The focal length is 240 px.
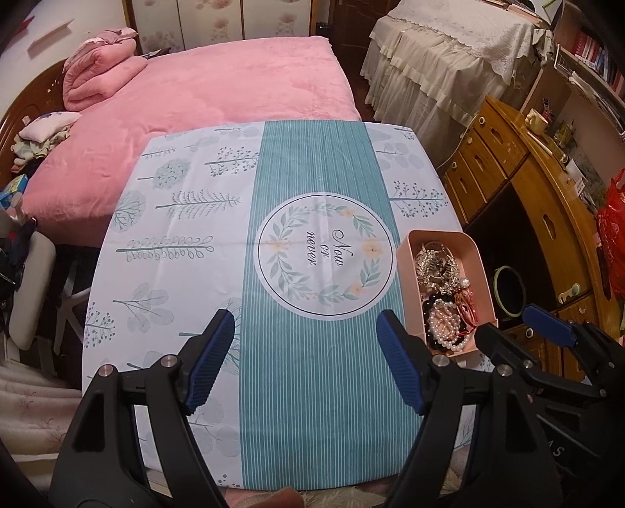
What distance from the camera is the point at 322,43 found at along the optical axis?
126.1 cm

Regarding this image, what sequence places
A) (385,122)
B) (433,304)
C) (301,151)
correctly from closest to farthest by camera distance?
(433,304)
(301,151)
(385,122)

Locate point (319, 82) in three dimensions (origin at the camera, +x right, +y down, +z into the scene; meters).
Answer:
(0.055, -0.700, 0.860)

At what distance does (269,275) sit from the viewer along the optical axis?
1.038 ft

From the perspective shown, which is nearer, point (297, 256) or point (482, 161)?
point (297, 256)

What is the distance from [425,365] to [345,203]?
1.085ft

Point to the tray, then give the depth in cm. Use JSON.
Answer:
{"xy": [443, 235], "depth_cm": 31.6}

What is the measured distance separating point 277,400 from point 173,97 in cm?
119.8

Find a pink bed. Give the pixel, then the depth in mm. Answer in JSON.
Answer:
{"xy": [219, 85], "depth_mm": 861}

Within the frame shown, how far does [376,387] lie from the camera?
0.816ft

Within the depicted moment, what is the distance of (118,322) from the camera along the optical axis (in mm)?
264

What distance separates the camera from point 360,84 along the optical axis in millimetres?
1945

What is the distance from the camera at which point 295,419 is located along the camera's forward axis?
0.749ft

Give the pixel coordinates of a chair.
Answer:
(27,289)

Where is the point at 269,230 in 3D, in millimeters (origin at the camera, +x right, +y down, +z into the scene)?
(-54, -22, 350)

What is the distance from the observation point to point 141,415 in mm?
203

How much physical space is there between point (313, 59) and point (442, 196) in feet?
3.723

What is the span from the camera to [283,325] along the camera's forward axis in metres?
0.285

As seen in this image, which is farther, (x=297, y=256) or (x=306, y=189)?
(x=306, y=189)

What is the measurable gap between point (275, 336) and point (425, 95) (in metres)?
1.300
